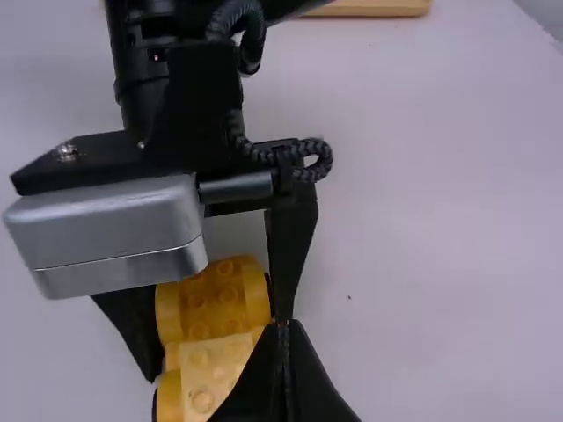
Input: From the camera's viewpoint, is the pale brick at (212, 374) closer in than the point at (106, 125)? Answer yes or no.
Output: yes
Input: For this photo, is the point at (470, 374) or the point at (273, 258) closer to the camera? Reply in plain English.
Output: Out of the point at (470, 374) and the point at (273, 258), closest to the camera is the point at (273, 258).
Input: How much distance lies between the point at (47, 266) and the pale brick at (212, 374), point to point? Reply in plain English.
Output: The straight-line distance between the point at (47, 266) and the pale brick at (212, 374) is 7.7 cm.
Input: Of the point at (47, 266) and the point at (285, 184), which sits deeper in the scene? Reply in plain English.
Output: Ranking the point at (47, 266) and the point at (285, 184) by depth, the farther comes out as the point at (285, 184).
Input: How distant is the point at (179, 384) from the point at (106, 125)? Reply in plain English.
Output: The point at (106, 125) and the point at (179, 384) are 21.3 cm apart.
